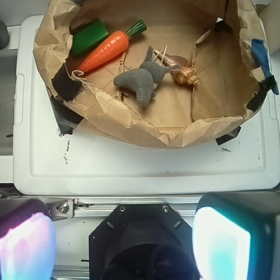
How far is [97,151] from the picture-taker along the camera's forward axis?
0.923ft

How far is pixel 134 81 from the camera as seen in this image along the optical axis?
0.815 feet

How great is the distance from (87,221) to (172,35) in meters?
0.314

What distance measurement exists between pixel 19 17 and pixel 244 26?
338mm

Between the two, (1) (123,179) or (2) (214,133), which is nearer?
(2) (214,133)

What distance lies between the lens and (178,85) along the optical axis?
296 millimetres

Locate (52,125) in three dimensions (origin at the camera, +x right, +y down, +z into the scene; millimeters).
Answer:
(-132, -22, 280)

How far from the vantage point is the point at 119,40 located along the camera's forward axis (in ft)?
0.896

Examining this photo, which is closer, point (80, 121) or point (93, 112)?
point (93, 112)

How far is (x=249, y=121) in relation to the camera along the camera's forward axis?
0.306 m

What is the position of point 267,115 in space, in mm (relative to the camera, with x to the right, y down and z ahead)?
(198, -39, 310)

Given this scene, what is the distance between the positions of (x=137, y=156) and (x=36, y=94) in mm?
184

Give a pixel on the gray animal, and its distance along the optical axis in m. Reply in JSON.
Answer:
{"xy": [142, 81], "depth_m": 0.246}

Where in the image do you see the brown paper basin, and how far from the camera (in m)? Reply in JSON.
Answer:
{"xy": [132, 125], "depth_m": 0.168}

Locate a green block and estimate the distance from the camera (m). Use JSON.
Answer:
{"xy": [89, 36], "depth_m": 0.277}

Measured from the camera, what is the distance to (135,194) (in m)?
0.281

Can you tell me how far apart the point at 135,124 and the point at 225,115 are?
181mm

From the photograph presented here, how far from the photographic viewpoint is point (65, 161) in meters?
0.276

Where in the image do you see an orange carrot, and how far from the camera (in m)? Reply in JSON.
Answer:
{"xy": [104, 51], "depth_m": 0.272}

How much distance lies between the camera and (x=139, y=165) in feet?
0.933

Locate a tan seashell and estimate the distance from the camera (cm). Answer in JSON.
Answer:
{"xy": [189, 76], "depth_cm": 27.1}

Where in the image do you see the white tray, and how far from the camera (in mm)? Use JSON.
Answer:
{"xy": [143, 166], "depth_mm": 285}
